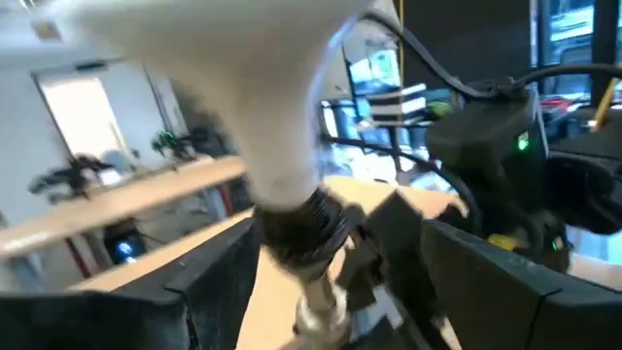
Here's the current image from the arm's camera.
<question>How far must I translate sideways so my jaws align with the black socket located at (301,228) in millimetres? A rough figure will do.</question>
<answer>16 millimeters to the left</answer>
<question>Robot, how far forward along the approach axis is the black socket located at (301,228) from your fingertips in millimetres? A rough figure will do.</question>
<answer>Around 28 millimeters</answer>
